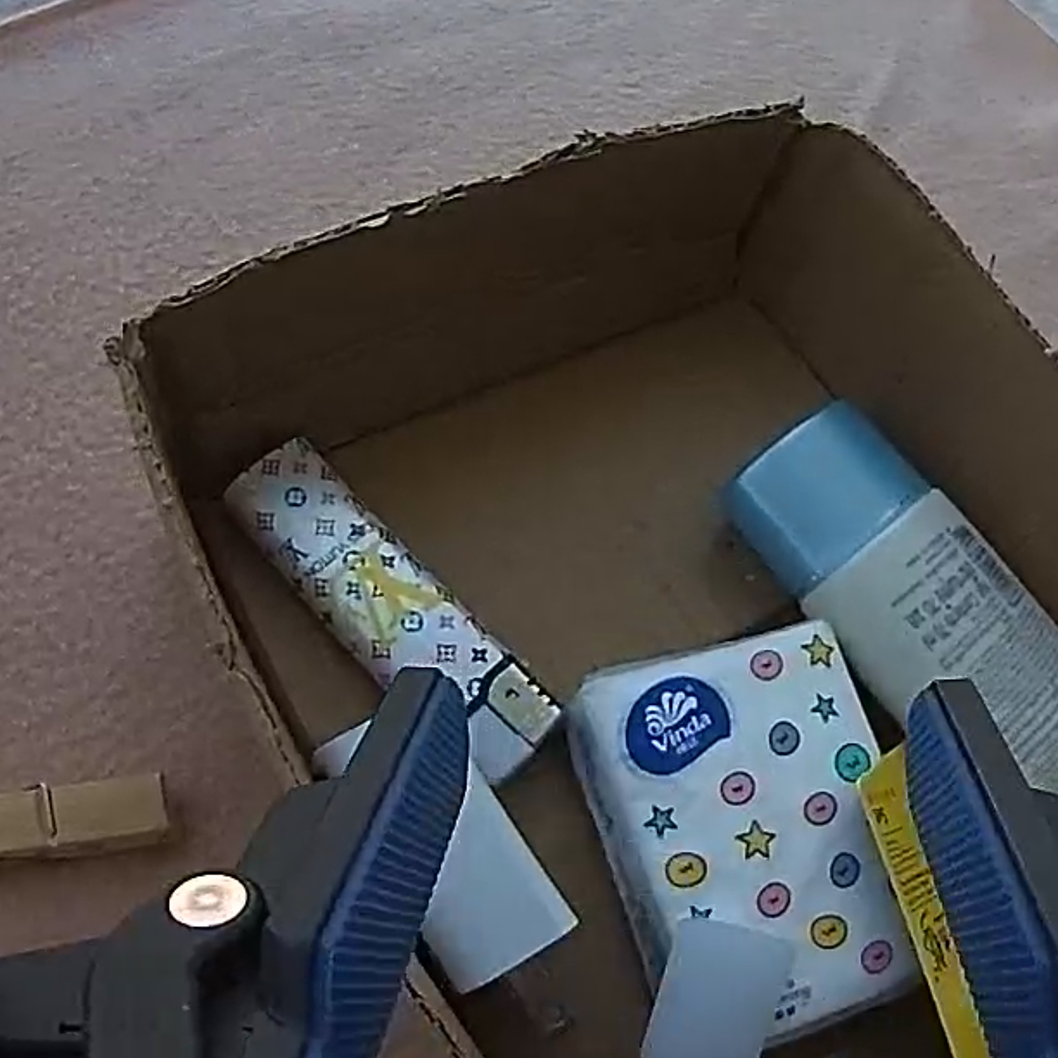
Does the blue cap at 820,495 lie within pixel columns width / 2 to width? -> Yes
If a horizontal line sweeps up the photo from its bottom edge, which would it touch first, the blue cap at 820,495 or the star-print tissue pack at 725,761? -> The star-print tissue pack
